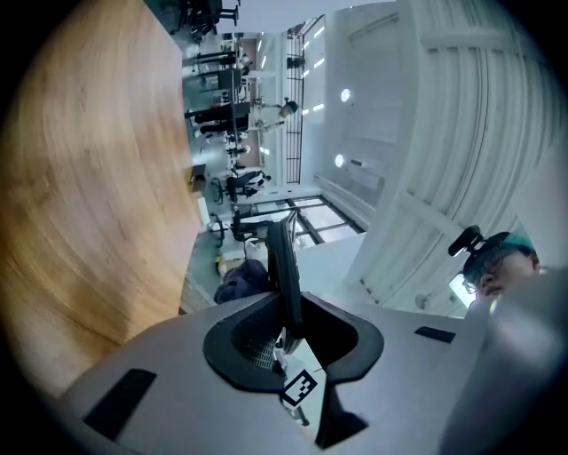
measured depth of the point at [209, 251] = 79.9 inches.
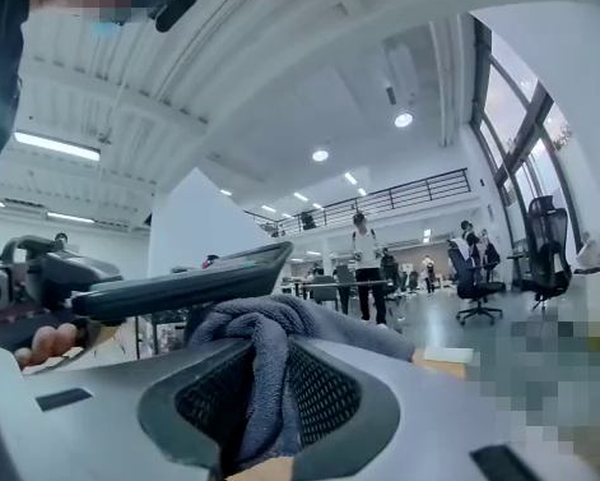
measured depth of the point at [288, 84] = 54.8 inches.
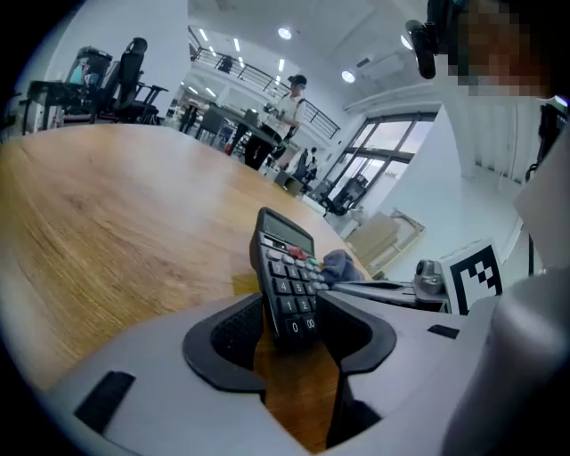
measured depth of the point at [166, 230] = 4.6 inches.
